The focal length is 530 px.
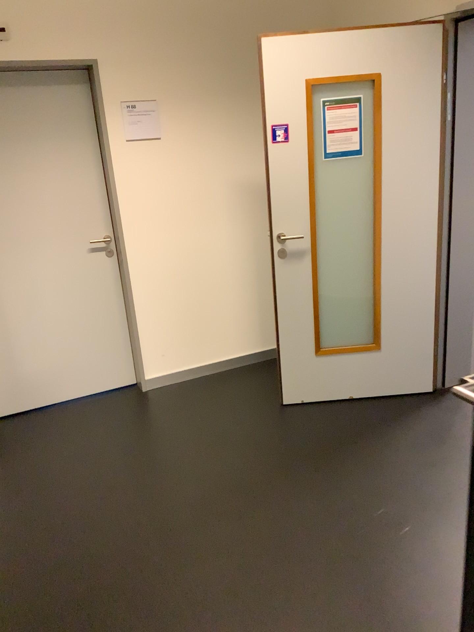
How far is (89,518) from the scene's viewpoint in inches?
89.3

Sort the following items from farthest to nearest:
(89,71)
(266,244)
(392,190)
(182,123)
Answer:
1. (266,244)
2. (182,123)
3. (89,71)
4. (392,190)

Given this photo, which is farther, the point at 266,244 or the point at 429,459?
the point at 266,244

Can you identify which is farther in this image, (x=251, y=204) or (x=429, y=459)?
(x=251, y=204)

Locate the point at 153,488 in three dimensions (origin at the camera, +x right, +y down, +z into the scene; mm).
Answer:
(-384, 834, 2438)

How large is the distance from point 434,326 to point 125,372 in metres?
1.99

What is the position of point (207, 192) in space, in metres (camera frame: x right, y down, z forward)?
(-0.18, -0.75, 3.38)

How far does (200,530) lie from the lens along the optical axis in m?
2.14

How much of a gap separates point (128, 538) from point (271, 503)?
612 mm

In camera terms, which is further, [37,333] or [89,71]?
[37,333]

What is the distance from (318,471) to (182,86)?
2315mm

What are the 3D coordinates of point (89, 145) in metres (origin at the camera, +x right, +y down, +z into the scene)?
(-0.88, -0.98, 3.14)

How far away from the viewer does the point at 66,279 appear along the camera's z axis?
325cm

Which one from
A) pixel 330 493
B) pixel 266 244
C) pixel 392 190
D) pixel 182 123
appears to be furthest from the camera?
pixel 266 244

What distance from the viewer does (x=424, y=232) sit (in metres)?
2.88

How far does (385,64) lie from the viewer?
261cm

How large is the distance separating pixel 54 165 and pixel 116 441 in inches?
64.2

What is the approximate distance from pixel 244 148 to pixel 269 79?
81 cm

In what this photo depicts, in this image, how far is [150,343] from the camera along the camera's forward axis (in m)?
3.46

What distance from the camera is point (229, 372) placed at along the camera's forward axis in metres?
3.65

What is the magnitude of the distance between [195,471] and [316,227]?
142cm

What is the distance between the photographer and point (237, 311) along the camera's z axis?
3.68 metres

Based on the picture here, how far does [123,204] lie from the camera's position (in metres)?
3.15
